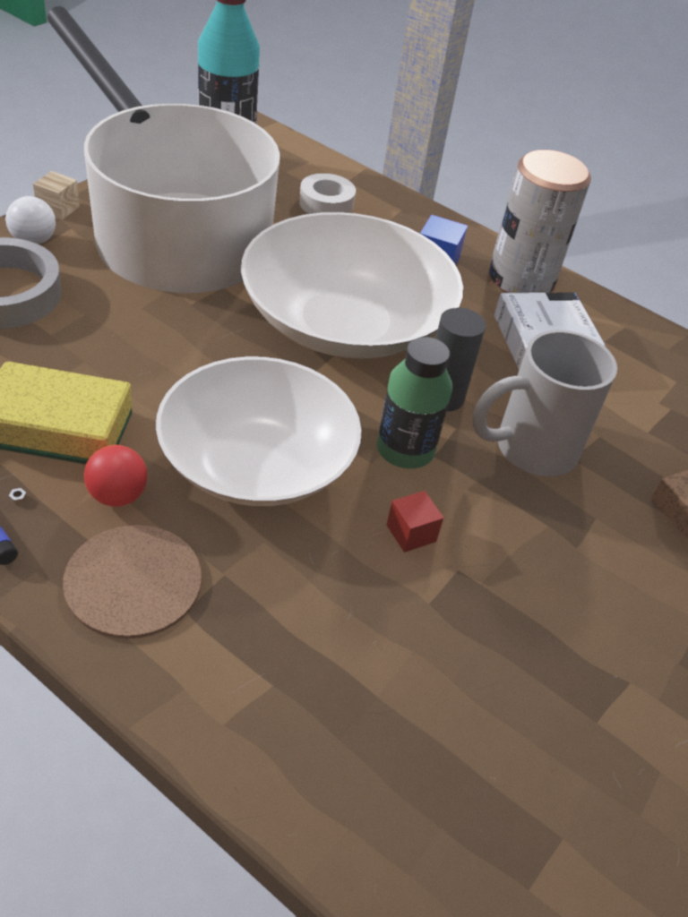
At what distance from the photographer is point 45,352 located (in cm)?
75.6

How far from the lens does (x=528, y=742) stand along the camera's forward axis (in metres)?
0.565

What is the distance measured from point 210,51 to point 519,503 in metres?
0.528

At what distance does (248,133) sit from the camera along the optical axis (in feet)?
2.867

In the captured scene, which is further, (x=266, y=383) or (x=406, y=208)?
(x=406, y=208)

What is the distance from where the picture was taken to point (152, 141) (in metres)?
0.890

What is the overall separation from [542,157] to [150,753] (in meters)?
0.603

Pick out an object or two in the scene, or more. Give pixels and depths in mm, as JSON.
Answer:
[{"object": "cylinder", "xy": [461, 347], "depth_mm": 714}, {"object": "ball", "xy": [116, 475], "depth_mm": 625}]

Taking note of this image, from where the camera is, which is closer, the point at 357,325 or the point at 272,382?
the point at 272,382

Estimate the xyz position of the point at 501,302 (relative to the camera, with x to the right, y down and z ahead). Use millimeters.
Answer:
(143, -142, 842)

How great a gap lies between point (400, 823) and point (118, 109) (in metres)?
0.683

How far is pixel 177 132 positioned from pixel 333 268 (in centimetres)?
20.5

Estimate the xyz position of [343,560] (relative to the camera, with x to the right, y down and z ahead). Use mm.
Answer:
(0, 71, 645)

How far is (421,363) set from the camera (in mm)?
648

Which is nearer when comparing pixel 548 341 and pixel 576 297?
pixel 548 341

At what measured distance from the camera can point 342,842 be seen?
510 mm

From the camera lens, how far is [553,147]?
3.100 meters

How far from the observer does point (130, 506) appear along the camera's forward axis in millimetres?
656
